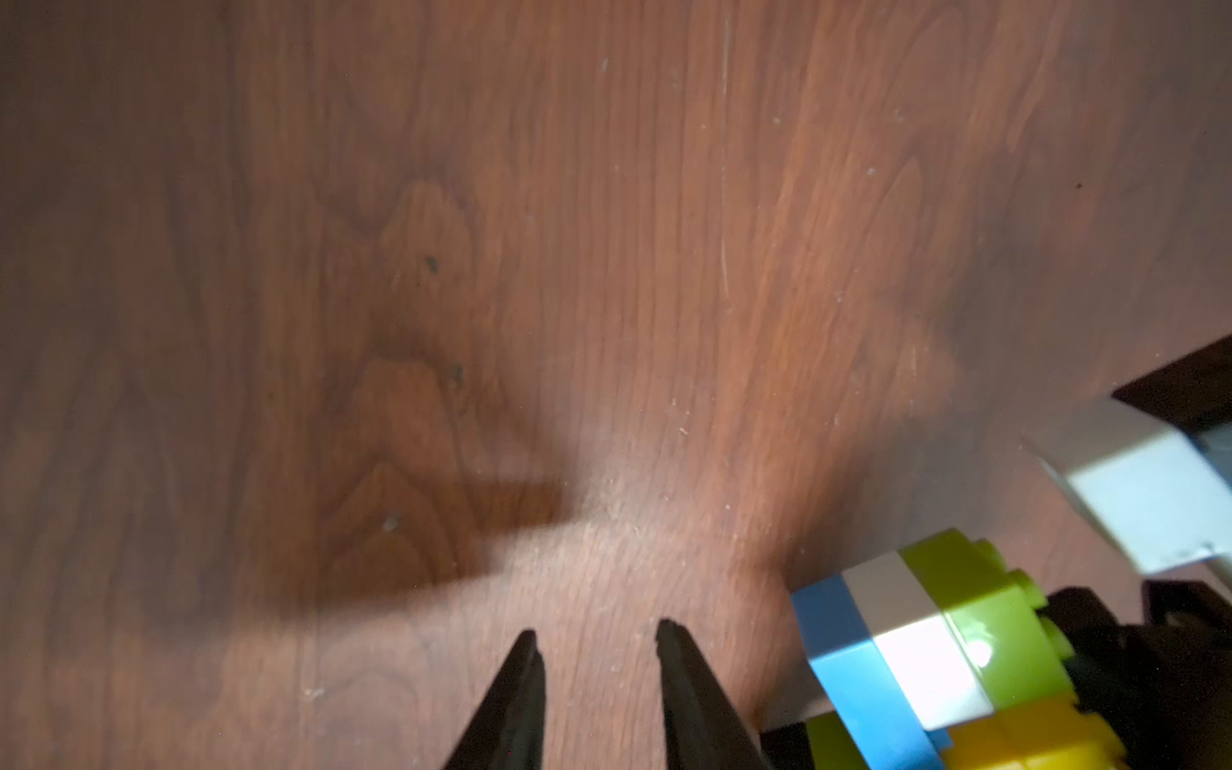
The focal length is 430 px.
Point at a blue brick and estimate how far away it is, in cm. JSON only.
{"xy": [892, 739], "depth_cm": 12.9}
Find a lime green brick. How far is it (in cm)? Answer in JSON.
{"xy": [990, 600], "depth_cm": 11.9}
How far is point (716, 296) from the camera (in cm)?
11.6
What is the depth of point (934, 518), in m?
0.181
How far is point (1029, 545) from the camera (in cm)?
21.7
